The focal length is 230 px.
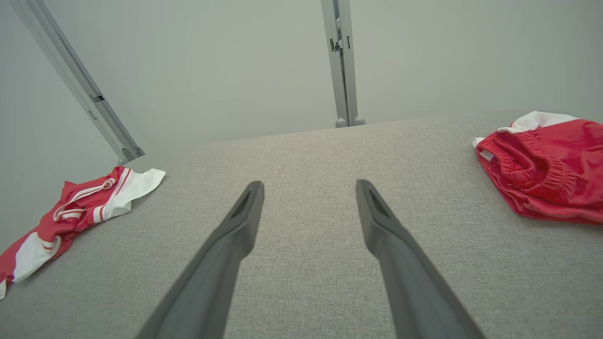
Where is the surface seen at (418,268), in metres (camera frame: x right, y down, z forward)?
(0.034, 0.029, 0.068)

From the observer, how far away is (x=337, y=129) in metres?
0.52

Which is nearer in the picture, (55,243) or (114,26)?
(55,243)

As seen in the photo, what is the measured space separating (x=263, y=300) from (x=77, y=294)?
27.3 cm

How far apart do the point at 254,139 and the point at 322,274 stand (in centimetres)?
38.3

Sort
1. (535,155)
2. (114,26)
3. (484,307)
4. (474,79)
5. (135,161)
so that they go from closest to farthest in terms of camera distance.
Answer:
(484,307) < (535,155) < (135,161) < (474,79) < (114,26)

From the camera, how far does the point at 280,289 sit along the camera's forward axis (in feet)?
0.79

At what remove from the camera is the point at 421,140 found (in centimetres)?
39.7

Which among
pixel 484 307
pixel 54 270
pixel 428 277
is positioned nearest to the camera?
pixel 428 277

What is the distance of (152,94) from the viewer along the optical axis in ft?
3.05

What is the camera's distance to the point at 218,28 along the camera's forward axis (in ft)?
2.45

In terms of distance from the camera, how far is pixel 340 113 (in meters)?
0.85

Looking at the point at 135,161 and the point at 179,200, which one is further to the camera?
the point at 135,161

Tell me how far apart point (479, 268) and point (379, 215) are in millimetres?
203

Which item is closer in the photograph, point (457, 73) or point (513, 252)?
point (513, 252)

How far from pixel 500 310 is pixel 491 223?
3.62 inches

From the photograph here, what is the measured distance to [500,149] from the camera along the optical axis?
0.28 m

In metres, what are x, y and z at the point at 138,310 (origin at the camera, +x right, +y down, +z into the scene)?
(-0.189, 0.165, 0.262)

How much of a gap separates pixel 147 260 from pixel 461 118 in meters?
0.58

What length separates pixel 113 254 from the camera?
1.096 ft

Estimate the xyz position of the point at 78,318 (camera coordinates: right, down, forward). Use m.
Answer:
(-0.277, 0.187, 0.272)

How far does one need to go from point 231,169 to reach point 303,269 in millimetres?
258

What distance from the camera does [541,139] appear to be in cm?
27.2
